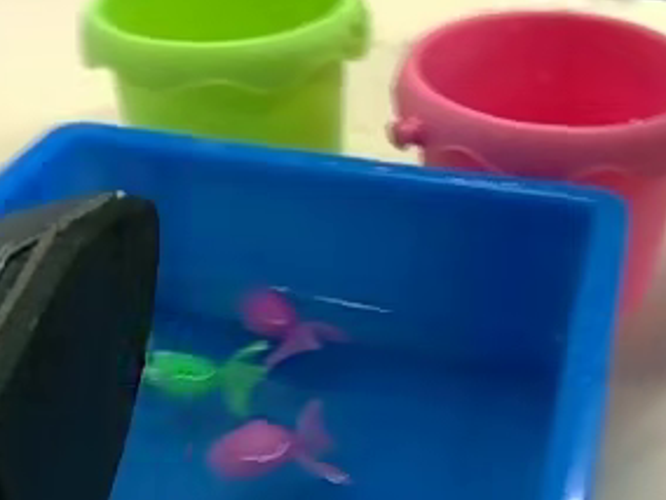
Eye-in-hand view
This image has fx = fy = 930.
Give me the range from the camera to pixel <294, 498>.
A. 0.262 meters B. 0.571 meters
A
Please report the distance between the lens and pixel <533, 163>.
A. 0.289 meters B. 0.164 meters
A
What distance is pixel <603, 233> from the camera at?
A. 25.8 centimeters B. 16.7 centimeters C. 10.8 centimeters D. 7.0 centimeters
A
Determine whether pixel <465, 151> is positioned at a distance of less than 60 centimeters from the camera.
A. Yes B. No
A
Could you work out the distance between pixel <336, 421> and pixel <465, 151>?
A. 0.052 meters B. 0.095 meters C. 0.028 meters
B
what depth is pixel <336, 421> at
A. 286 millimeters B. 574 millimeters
A
